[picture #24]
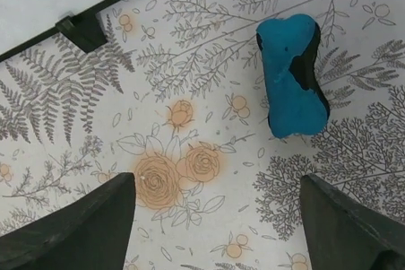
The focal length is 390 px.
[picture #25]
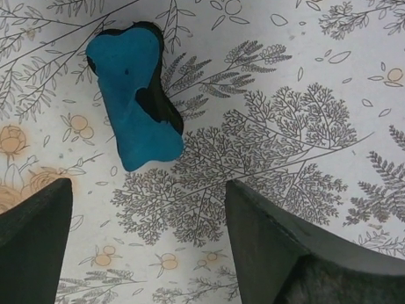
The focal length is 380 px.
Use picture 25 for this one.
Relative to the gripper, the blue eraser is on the left.
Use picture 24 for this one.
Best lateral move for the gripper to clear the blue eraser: left.
